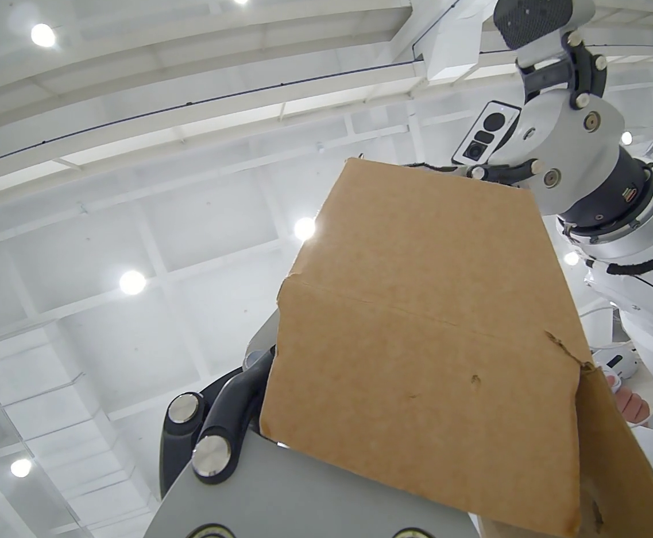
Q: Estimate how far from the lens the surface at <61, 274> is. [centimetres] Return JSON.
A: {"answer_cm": 323.2}
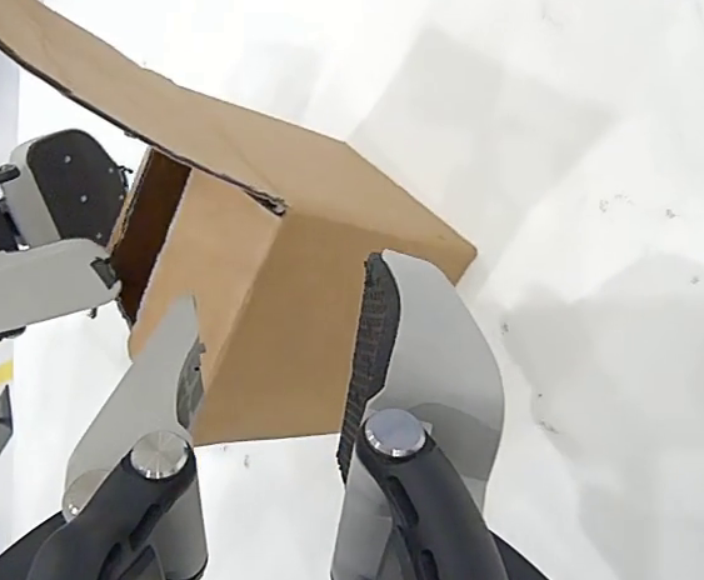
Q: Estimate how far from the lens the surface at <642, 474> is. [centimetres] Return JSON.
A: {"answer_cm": 15.2}
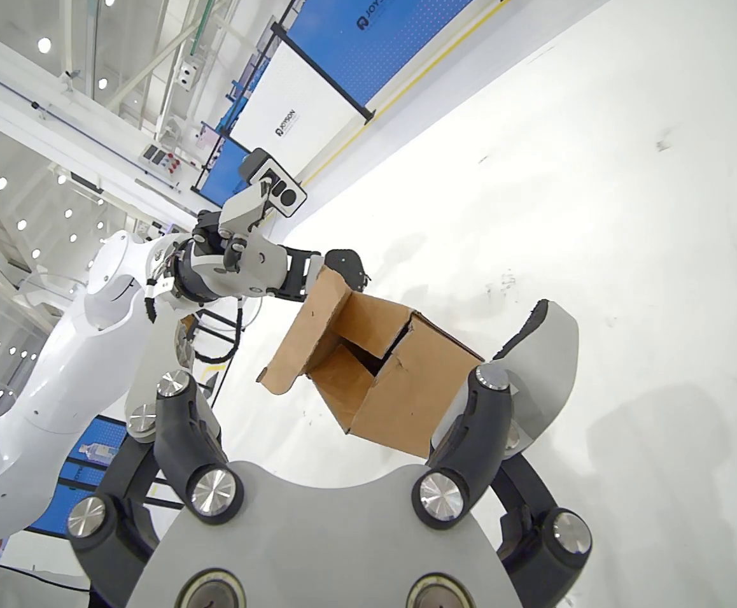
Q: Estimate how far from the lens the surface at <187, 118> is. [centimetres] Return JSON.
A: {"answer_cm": 363.7}
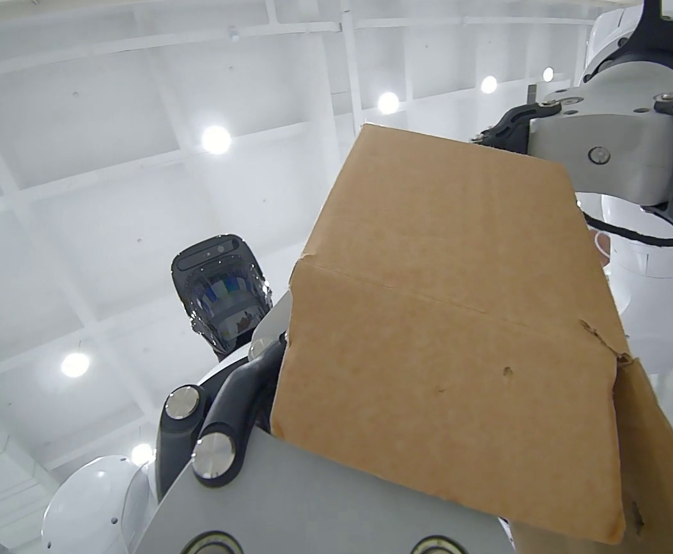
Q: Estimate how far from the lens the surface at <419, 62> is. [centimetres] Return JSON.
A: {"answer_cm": 376.3}
